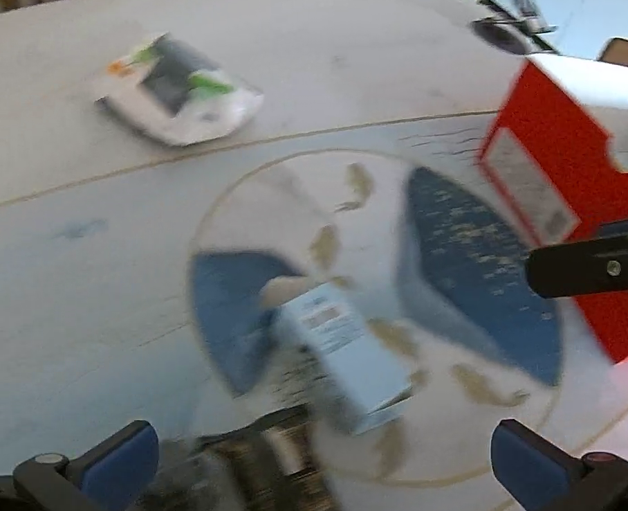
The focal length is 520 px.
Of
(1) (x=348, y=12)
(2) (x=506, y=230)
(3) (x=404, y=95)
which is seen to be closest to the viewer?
(2) (x=506, y=230)

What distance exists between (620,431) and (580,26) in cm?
227.3

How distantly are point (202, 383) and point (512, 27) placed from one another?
26.50 inches

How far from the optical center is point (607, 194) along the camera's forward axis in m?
0.300

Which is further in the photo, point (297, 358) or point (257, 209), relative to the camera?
point (257, 209)

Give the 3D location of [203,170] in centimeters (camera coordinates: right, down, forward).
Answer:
(-7.5, -5.9, 34.7)

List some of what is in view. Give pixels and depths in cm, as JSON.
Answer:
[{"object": "small light-blue box", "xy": [345, 356], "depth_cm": 24.4}, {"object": "red box", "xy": [573, 173], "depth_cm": 32.4}, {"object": "round fish-patterned mat", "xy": [442, 256], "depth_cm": 34.1}]

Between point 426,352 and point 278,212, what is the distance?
0.424ft

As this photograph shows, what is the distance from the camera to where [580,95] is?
394mm

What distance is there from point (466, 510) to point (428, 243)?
0.178 meters

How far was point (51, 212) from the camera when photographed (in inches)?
11.86

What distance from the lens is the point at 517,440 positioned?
0.367 feet

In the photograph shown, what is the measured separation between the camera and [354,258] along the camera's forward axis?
0.324 m

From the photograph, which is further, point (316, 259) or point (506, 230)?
point (506, 230)

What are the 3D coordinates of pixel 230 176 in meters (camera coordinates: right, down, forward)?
(-0.057, -0.054, 0.349)

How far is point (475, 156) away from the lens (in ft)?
1.389

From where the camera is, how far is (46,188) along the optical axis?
31.3cm

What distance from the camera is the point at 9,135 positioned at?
337mm
